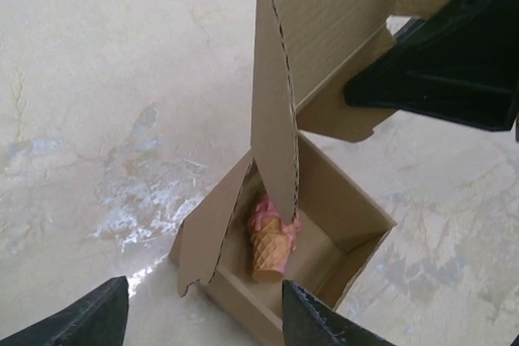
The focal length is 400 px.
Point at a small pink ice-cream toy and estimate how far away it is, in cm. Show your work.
Location: (272, 238)
Endpoints: (250, 233), (292, 250)
Size in pixels = √((292 − 250)² + (250 − 233)²) = 45 px
Physical size ≈ 3.2 cm
Distance from the camera = focal length × physical size / size in pixels = 400 × 3.2 / 45 = 28.4 cm
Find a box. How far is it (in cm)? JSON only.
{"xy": [321, 30], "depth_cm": 13.5}
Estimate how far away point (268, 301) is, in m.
0.286
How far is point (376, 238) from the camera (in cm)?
27.9
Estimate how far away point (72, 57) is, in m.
0.311
